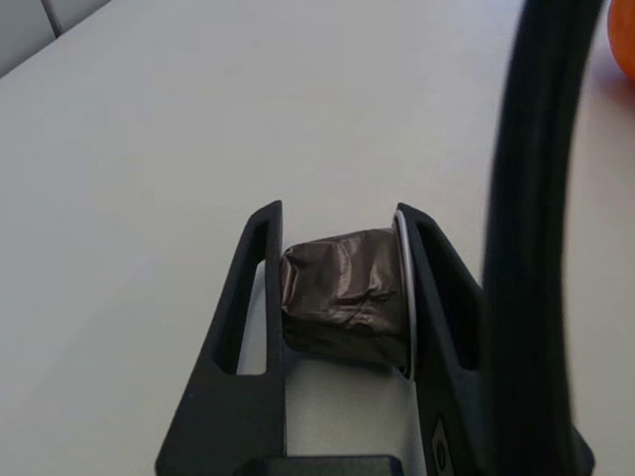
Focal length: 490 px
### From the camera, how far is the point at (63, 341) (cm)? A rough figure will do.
12 centimeters

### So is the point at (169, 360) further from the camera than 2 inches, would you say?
Yes

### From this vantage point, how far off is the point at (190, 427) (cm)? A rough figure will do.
7 centimeters

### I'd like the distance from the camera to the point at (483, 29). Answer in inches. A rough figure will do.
9 inches

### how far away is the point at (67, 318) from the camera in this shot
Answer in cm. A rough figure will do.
12 centimeters

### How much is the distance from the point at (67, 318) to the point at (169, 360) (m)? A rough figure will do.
0.03 meters

